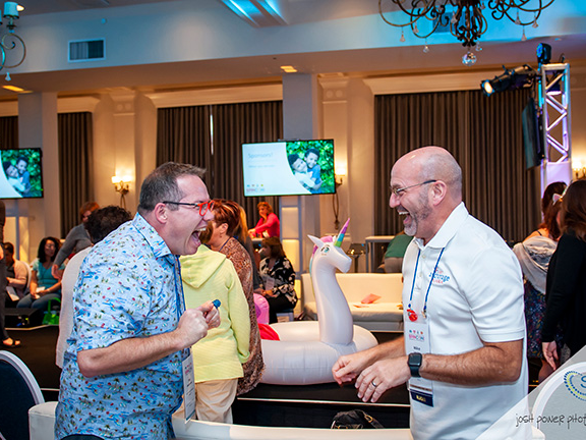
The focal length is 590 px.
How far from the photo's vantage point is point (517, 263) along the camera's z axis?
1.55 metres

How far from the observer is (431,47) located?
293 inches

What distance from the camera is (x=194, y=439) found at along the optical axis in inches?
72.5

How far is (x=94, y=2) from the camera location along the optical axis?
7.56 m

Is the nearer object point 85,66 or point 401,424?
point 401,424

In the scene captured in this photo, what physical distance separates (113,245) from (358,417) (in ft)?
5.15

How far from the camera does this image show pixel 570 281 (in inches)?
116

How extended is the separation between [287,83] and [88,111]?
504 cm

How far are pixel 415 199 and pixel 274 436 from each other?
0.83m

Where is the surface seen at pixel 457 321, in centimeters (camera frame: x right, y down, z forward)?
(44, 27, 157)

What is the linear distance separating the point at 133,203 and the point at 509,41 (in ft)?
25.0

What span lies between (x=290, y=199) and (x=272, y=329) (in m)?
4.66

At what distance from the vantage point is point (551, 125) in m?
7.17

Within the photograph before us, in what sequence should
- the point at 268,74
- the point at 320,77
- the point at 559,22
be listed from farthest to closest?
1. the point at 320,77
2. the point at 268,74
3. the point at 559,22

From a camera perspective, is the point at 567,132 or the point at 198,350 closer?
the point at 198,350

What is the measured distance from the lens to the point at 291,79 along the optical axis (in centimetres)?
892

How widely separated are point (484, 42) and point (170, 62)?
4124 millimetres

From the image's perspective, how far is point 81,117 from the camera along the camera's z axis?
12006 millimetres

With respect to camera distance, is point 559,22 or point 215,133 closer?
point 559,22

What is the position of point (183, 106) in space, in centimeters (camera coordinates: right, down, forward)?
(-218, -227, 1182)

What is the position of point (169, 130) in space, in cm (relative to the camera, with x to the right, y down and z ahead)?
(-248, -178, 1186)

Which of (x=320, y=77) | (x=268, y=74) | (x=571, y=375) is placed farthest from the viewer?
(x=320, y=77)

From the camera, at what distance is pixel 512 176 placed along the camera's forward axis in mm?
10377
